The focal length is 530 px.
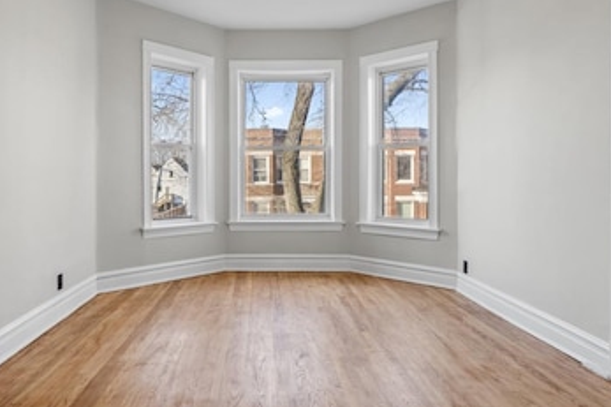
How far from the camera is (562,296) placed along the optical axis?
326 cm

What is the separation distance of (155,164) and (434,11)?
3.03m

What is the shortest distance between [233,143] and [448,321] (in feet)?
9.56

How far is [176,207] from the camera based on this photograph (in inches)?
211

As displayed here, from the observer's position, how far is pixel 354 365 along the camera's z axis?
290 centimetres

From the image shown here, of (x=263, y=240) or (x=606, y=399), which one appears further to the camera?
(x=263, y=240)

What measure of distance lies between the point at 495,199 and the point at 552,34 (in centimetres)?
131

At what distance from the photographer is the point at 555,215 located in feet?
11.0

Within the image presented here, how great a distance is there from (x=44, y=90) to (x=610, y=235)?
3.46 m

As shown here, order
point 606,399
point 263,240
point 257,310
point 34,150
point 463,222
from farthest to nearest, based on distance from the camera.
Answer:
1. point 263,240
2. point 463,222
3. point 257,310
4. point 34,150
5. point 606,399

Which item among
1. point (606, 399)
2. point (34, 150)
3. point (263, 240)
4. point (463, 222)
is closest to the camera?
point (606, 399)

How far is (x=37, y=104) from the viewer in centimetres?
330

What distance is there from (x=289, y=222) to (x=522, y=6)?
304cm

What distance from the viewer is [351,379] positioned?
268 centimetres

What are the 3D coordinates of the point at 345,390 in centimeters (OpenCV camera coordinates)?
(18, 87, 255)

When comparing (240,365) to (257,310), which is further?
(257,310)

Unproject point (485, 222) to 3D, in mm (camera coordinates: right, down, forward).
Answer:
(1422, 150, 4390)

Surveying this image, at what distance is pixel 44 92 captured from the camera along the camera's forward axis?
11.2 feet

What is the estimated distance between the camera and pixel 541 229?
3.51 metres

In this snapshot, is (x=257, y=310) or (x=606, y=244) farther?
(x=257, y=310)

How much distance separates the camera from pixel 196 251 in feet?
17.7

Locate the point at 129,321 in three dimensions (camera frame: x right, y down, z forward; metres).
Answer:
(-1.24, 0.82, 3.67)

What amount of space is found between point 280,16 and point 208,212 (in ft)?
6.91
